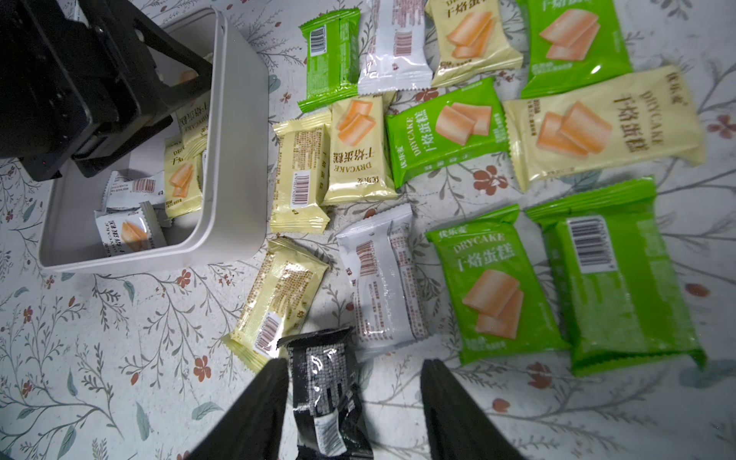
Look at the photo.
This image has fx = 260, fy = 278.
Which is nearer to the fingertips of the gripper, the white storage box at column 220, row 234 or the pale yellow packet at column 627, row 120?
The white storage box.
Please report the left/right offset of the black packet at column 328, row 408 from the gripper.
1.7 cm to the left.
Determine if the end effector, advanced 6 cm along its pointing direction, would still be short of the green packet at column 625, row 309. Yes or no?
No.
How far does the arm still need to advance before the fingertips are even with the black packet at column 328, row 408?
2.3 cm.
To point directly at the black packet at column 328, row 408, which way does the arm need to shift in the wrist camera view, upward or downward?
Down.
